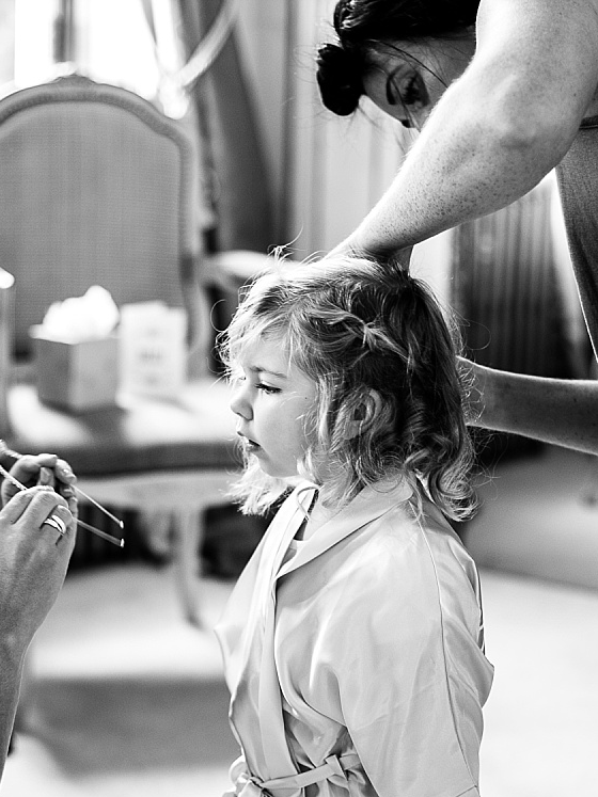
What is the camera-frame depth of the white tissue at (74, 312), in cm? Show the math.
Edge pixels: (40, 335), (115, 302)
Real size across the line of sight ≈ 16.8 cm
Apparent size = √((115 − 40)² + (335 − 302)²) = 82 px
Focal length ≈ 1530 px
Depth = focal length × real size ÷ apparent size = 1530 × 16.8 ÷ 82 = 313.5 cm
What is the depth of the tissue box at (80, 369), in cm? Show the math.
Edge pixels: (33, 327), (114, 405)
Real size across the line of sight ≈ 23.0 cm
Apparent size = √((114 − 33)² + (405 − 327)²) = 112 px
Depth = focal length × real size ÷ apparent size = 1530 × 23.0 ÷ 112 = 314.2 cm
